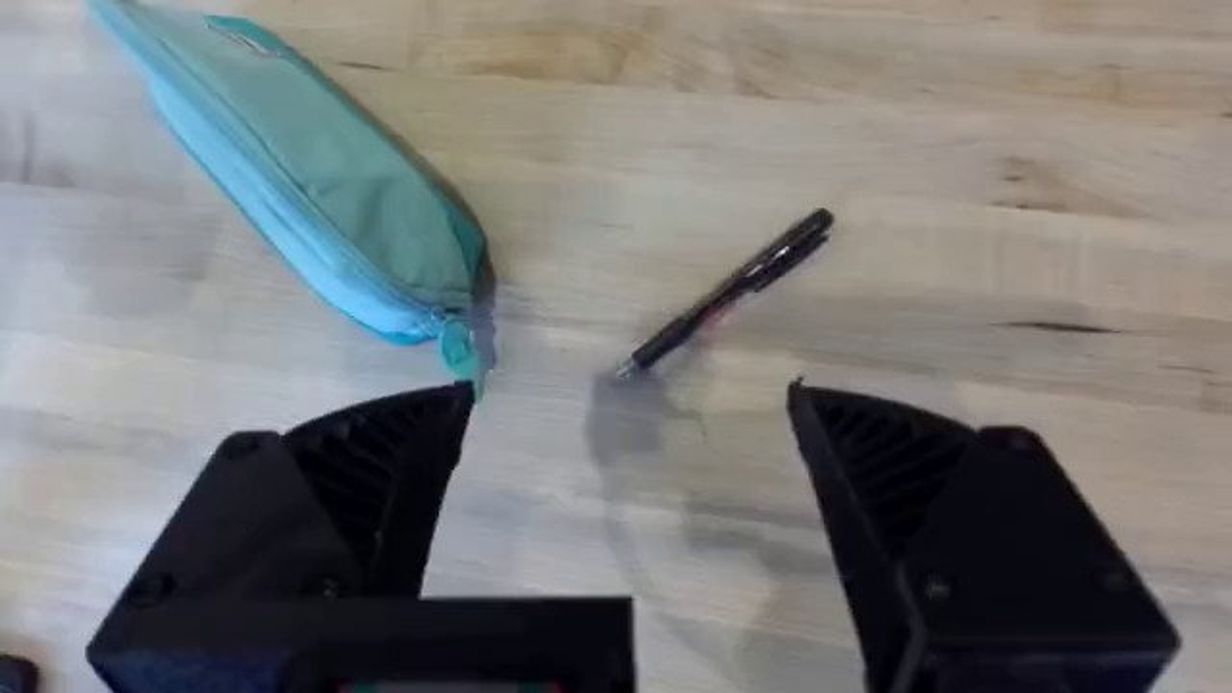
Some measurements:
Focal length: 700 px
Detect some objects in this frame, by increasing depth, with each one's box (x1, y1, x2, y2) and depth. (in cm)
1. teal pencil case: [90, 0, 483, 381]; 32.0 cm
2. black pen: [614, 208, 834, 379]; 36.7 cm

